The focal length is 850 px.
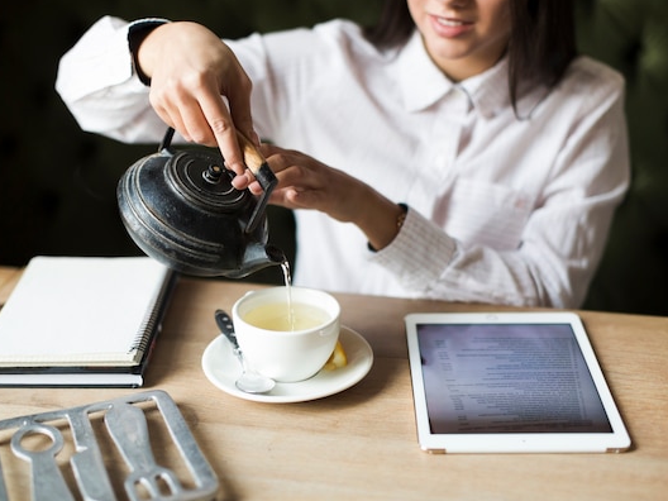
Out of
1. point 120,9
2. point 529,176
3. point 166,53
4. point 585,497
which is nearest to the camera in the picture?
point 585,497

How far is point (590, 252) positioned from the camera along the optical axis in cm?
137

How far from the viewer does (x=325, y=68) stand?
1.44 m

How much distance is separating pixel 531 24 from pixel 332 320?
0.69m

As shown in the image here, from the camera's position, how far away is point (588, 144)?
4.58 ft

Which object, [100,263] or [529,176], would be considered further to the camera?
[529,176]

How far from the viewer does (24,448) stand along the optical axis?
807 millimetres

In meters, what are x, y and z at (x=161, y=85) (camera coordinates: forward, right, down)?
(0.96, -0.20, -0.19)

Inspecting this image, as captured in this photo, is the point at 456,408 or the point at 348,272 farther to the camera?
the point at 348,272

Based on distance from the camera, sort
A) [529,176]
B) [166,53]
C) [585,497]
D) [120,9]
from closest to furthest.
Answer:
[585,497] < [166,53] < [529,176] < [120,9]

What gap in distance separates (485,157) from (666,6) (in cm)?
54

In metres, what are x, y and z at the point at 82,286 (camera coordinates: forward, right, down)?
(1.09, -0.32, 0.05)

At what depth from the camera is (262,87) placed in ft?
4.68

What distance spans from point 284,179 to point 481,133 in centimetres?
49

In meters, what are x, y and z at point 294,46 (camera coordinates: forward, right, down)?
(1.44, -0.07, -0.35)

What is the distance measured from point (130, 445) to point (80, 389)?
0.47 feet

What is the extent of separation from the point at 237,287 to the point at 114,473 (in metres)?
0.41

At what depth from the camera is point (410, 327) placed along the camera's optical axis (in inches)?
42.2

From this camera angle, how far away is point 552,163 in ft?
4.57

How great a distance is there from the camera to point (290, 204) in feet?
3.58

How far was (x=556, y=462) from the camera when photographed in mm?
831

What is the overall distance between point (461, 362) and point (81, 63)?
69 cm
